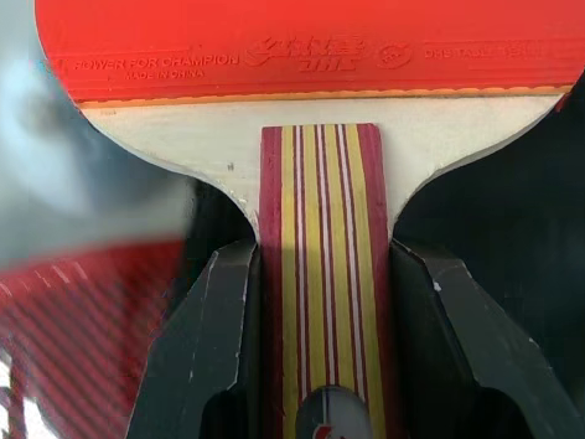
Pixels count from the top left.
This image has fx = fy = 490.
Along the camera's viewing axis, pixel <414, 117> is 108 mm out.
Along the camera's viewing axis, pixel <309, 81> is 111 mm out.
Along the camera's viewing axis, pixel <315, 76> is 111 mm out.
